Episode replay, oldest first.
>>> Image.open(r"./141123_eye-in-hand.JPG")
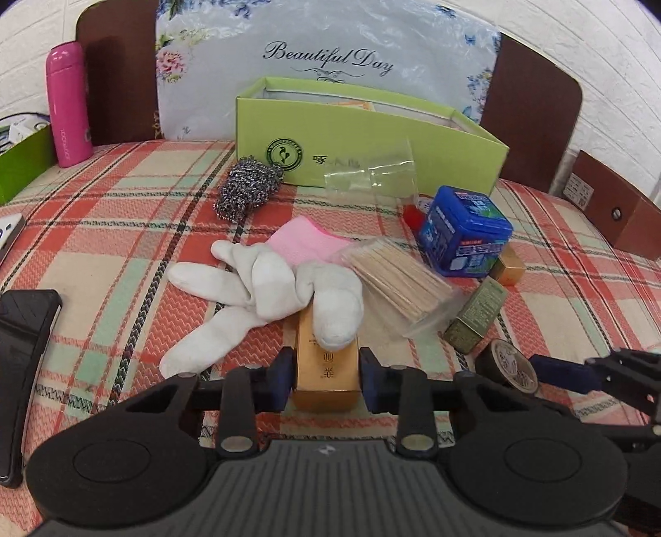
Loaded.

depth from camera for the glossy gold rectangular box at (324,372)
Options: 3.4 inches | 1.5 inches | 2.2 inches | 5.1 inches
5.1 inches

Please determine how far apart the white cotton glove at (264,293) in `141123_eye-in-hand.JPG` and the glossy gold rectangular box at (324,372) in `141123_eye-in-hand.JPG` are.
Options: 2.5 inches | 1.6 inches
2.5 inches

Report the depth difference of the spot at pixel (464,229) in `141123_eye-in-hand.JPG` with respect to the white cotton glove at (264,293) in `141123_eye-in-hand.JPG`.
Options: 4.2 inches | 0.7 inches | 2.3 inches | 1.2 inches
1.2 inches

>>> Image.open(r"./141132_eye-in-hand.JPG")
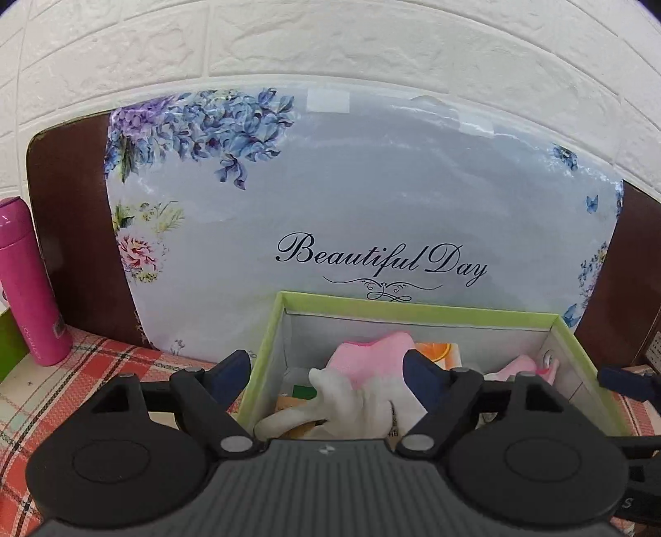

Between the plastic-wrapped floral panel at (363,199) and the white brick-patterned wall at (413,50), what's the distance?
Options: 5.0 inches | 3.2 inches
5.0 inches

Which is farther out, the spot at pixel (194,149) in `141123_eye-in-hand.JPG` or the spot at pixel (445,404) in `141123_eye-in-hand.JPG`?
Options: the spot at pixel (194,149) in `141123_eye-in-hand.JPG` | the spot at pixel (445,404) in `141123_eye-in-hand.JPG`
the spot at pixel (194,149) in `141123_eye-in-hand.JPG`

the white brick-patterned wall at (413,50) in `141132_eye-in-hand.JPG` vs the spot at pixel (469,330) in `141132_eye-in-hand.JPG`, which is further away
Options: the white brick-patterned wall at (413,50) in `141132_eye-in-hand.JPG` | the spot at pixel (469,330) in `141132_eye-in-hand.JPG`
the spot at pixel (469,330) in `141132_eye-in-hand.JPG`

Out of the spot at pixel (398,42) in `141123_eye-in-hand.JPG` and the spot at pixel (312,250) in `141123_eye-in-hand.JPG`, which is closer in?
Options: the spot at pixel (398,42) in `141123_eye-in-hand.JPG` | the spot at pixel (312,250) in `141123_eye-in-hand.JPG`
the spot at pixel (312,250) in `141123_eye-in-hand.JPG`

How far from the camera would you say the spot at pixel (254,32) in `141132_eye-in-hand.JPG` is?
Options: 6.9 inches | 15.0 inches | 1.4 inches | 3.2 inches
6.9 inches

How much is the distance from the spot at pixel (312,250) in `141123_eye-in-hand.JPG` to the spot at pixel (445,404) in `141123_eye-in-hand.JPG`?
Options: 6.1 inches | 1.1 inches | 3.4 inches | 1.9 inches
6.1 inches

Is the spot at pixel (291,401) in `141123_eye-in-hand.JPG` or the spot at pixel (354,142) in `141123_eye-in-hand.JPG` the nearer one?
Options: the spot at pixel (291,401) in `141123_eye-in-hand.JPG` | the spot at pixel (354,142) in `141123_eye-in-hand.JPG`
the spot at pixel (291,401) in `141123_eye-in-hand.JPG`

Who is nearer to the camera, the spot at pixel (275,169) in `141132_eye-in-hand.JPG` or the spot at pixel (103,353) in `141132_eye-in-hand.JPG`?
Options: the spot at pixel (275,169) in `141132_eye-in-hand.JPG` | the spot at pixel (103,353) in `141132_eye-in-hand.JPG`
the spot at pixel (275,169) in `141132_eye-in-hand.JPG`

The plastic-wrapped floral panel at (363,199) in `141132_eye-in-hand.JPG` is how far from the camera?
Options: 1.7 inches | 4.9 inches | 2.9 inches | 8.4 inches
8.4 inches

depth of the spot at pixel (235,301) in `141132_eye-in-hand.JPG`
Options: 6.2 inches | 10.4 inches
10.4 inches

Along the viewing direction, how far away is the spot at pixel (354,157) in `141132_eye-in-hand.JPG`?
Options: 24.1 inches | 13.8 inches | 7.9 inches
7.9 inches

